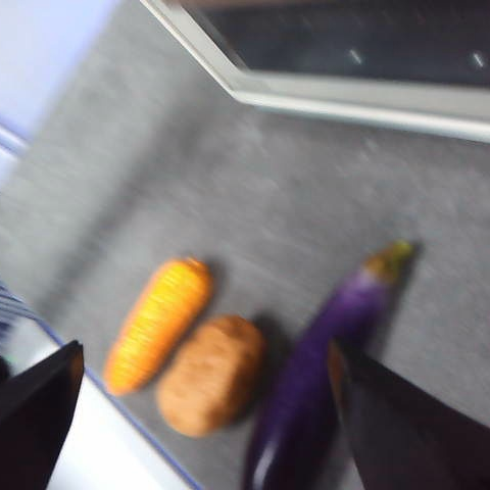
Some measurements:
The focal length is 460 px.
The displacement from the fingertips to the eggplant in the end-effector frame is 5.6 centimeters to the right, 13.9 centimeters down and 12.6 centimeters forward.
